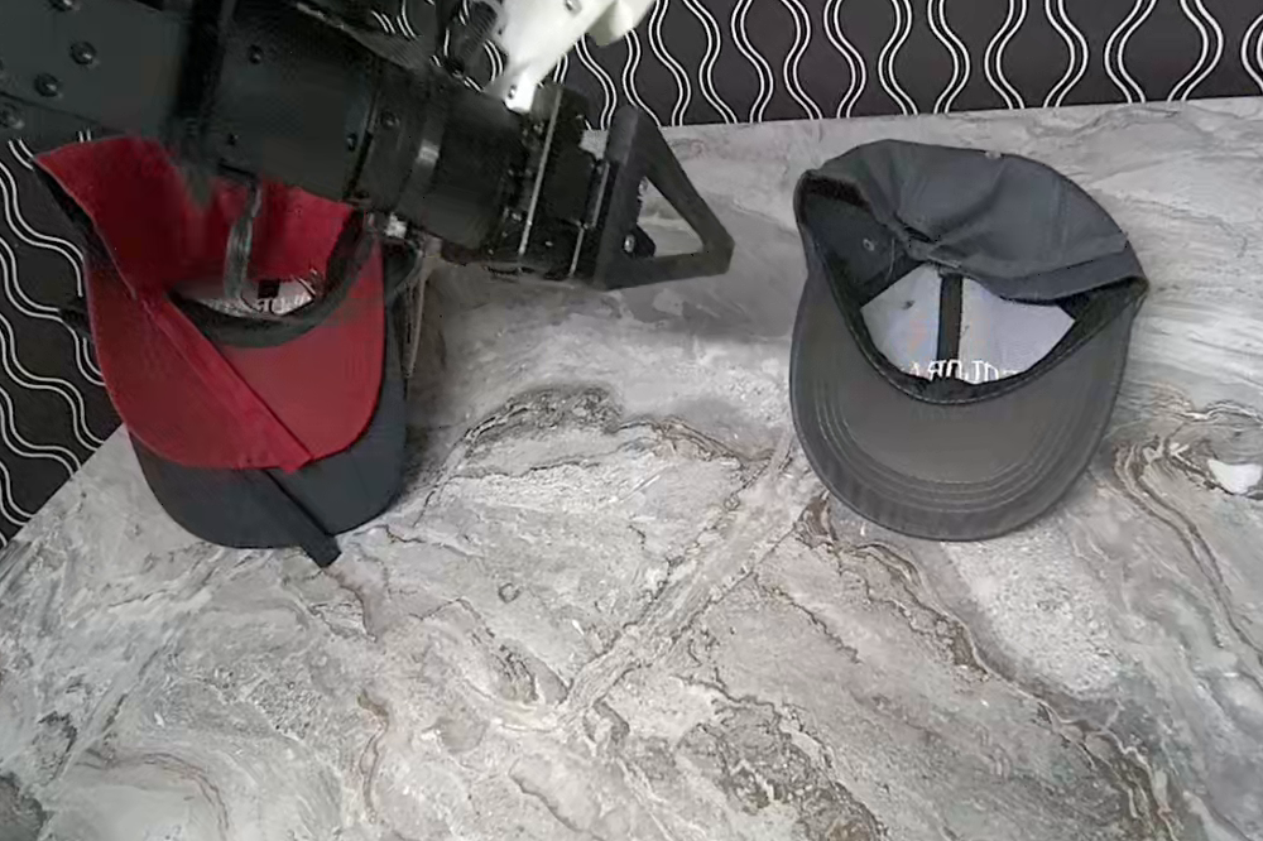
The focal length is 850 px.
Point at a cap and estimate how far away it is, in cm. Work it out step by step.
Location: (947, 426)
Opposite edges: (793, 337), (1127, 346)
Size in the image = √((1127 − 793)² + (346 − 337)²) = 334 px
Actual size ≈ 16.9 cm
Depth = focal length × actual size ÷ size in the image = 850 × 16.9 ÷ 334 = 43.0 cm
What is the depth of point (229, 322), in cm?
54.3
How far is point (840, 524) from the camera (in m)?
0.451
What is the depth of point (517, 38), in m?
0.361
